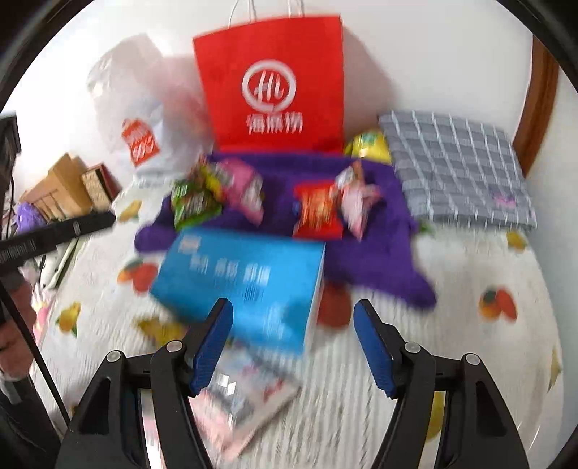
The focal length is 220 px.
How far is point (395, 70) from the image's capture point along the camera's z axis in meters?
0.29

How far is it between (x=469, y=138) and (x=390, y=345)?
461 mm

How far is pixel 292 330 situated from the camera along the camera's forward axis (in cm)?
15.0

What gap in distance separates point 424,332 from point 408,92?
1.376ft

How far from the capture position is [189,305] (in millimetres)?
166

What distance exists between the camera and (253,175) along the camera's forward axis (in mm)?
291

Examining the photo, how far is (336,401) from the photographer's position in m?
0.16

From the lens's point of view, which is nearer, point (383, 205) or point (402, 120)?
point (383, 205)

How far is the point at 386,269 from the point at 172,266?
0.21 metres

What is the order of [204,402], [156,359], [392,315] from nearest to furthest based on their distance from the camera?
1. [156,359]
2. [204,402]
3. [392,315]

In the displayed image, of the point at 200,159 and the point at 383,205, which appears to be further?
the point at 383,205

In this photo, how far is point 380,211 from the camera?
0.28 m

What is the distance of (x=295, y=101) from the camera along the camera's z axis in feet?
0.94

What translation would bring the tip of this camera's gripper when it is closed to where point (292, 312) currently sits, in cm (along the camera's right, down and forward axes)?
(-0.2, 1.3, 2.8)

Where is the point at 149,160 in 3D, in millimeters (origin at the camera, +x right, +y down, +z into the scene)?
(-286, -169, 350)

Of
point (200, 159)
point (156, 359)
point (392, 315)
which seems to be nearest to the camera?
point (156, 359)

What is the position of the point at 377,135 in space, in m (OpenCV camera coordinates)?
(0.153, -0.201, 0.350)

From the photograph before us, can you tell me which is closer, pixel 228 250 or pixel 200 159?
pixel 228 250

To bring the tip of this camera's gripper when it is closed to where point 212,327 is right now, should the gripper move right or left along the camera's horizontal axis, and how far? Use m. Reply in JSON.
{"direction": "left", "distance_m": 0.035}

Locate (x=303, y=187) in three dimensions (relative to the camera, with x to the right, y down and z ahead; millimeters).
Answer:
(12, -72, 269)

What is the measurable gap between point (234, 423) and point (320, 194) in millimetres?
252

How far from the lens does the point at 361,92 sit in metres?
0.34

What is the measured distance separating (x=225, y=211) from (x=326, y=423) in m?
0.30

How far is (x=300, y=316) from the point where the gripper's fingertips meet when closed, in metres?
0.03

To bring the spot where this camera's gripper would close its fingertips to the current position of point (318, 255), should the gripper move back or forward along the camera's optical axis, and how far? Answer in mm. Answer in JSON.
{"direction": "forward", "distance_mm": 60}

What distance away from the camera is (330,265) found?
218mm

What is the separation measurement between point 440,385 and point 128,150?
555 millimetres
